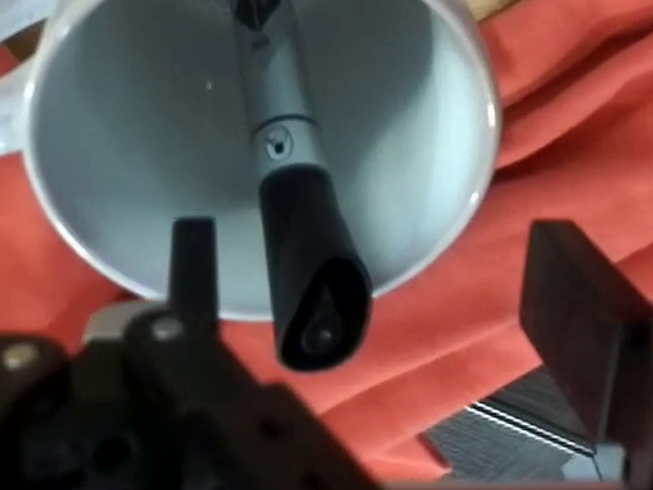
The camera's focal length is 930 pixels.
Query: What's the depth of the marker at (x=312, y=246) in this frame?
[a] 98 millimeters [b] 27 millimeters [c] 187 millimeters [d] 51 millimeters
Result: [c]
Query: What's the depth of point (x=60, y=209) in this frame?
[a] 76 millimeters [b] 50 millimeters [c] 116 millimeters [d] 177 millimeters
Result: [d]
Query: What's the depth of point (x=593, y=386) in this frame?
[a] 289 millimeters [b] 206 millimeters [c] 147 millimeters
Result: [c]
Query: What's the depth of point (x=199, y=107) in this frame?
[a] 117 millimeters [b] 60 millimeters [c] 230 millimeters
Result: [c]
Query: What's the depth of point (x=298, y=479) in this frame?
[a] 91 millimeters [b] 197 millimeters
Result: [a]
Query: What's the depth of point (x=415, y=175) in this frame?
[a] 200 millimeters [b] 139 millimeters
Result: [a]
